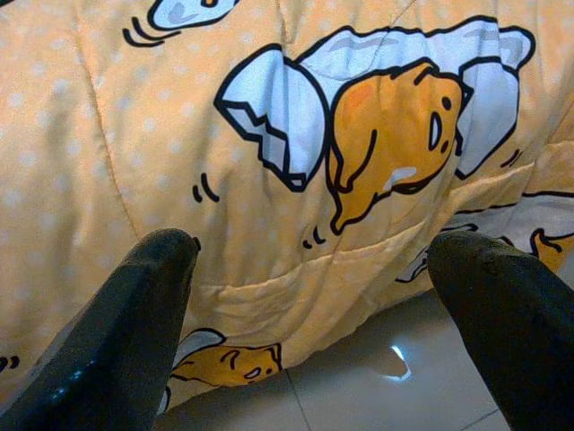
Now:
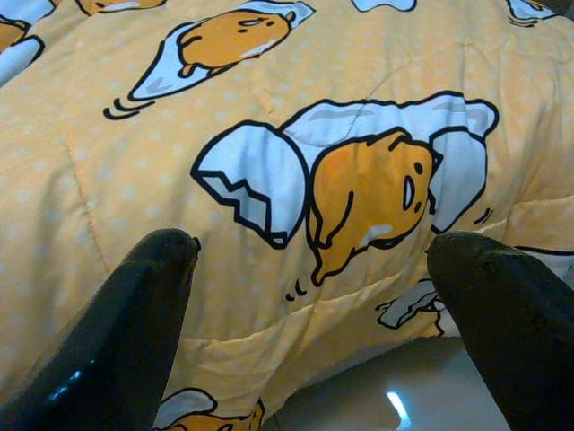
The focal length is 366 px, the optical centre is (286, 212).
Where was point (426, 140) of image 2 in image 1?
[455, 72]
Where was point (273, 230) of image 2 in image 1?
[291, 171]
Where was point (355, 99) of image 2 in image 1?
[378, 26]
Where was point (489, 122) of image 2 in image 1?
[524, 52]
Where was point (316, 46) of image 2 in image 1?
out of view
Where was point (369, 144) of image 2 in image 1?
[393, 77]
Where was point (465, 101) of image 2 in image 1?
[498, 29]
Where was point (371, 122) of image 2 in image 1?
[396, 52]
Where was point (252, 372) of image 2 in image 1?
[270, 317]
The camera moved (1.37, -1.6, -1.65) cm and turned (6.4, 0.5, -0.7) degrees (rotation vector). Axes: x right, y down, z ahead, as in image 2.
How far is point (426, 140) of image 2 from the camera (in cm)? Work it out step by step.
In image 1: (455, 72)
Lens distortion: small
Corrected for the turn = (455, 72) rotated by (-6.4, -0.5, 0.7) degrees = (447, 120)
Disparity in x = 447 - 426 = 21 px
Pixels from centre = 447 - 286 = 161 px
Depth = (focal length * move right - pixels from centre * move ahead) / disparity = (366 * 1.37 - 161 * (-1.65)) / 21 = (501.42 - (-265.65)) / 21 = 767.07 / 21 = 36.5 cm
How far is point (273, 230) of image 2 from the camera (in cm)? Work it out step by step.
In image 1: (291, 171)
Lens distortion: small
Corrected for the turn = (291, 171) rotated by (-6.4, -0.5, 0.7) degrees = (288, 212)
Disparity in y = 212 - 230 = -18 px
Pixels from centre = 212 - 212 = 0 px
Depth = (focal length * move down - pixels from centre * move ahead) / disparity = (366 * (-1.6) - 0 * (-1.65)) / (-18) = (-585.6 - 0) / (-18) = -585.6 / (-18) = 32.5 cm
